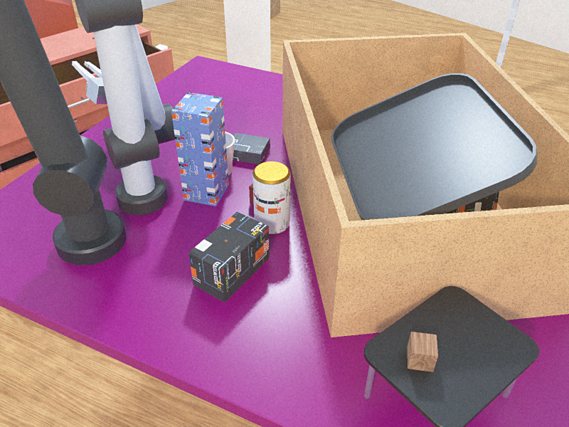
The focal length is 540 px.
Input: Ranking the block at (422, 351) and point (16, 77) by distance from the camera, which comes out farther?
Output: point (16, 77)
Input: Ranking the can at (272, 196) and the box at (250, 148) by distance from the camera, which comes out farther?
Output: the box
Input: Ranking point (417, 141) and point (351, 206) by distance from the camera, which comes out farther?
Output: point (351, 206)
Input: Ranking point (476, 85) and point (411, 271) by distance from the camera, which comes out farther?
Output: point (476, 85)
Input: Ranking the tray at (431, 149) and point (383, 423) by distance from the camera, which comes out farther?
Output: the tray at (431, 149)
